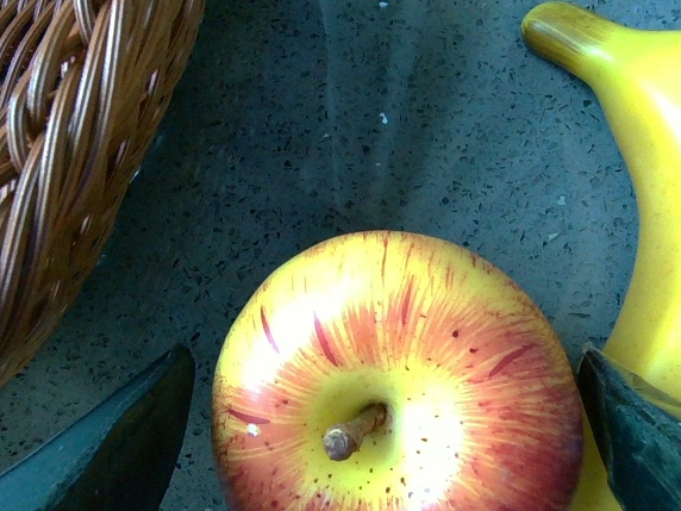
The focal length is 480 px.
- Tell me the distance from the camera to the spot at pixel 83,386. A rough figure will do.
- The depth of the spot at pixel 83,386 is 144 millimeters.
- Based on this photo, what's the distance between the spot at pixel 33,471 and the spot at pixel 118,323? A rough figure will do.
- Going straight from the spot at pixel 33,471 to the spot at pixel 118,323 covers 89 millimeters.
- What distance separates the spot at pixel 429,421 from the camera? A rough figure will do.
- Looking through the camera, the spot at pixel 429,421 is about 77 millimeters away.
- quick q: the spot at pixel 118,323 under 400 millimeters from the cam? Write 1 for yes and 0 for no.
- 1
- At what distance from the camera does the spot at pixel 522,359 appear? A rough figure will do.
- In this image, the depth of the spot at pixel 522,359 is roughly 76 millimeters.
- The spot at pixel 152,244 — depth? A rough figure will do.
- The depth of the spot at pixel 152,244 is 151 millimeters.
